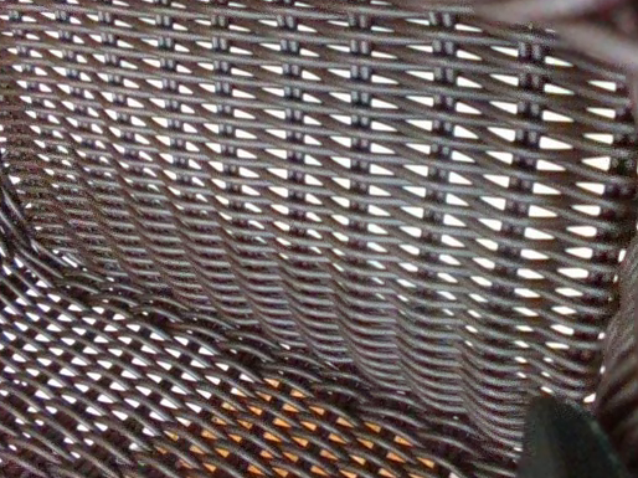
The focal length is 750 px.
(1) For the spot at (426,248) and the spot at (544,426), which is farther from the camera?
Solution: The spot at (426,248)
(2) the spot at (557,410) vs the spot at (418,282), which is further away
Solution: The spot at (418,282)
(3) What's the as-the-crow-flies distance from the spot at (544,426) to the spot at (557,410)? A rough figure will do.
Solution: 4 mm
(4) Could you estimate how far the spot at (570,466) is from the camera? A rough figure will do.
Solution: 99 mm
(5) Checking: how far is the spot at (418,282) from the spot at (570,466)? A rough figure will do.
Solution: 120 mm
